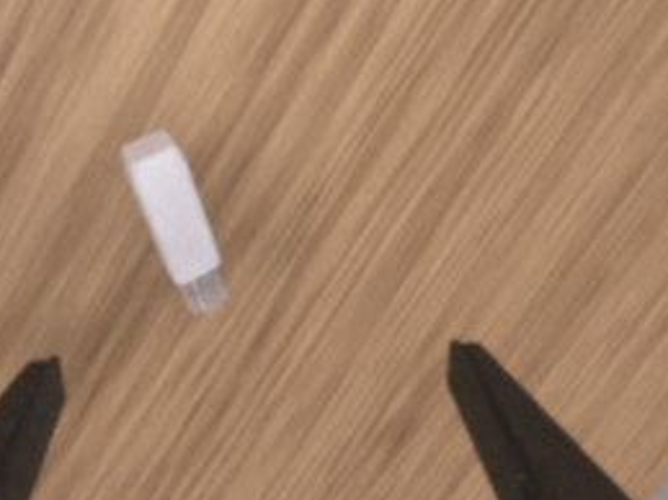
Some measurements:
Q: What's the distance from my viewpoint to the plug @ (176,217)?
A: Along the camera's viewing axis, the plug @ (176,217) is 171 millimetres out.
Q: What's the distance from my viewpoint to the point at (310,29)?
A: Along the camera's viewing axis, the point at (310,29) is 176 millimetres out.
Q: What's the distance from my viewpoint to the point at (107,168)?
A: Along the camera's viewing axis, the point at (107,168) is 165 millimetres out.
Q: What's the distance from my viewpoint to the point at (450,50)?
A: Along the camera's viewing axis, the point at (450,50) is 208 millimetres out.
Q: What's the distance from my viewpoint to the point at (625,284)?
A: Along the camera's viewing axis, the point at (625,284) is 359 millimetres out.
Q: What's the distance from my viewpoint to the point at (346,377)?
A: Along the camera's viewing axis, the point at (346,377) is 271 millimetres out.
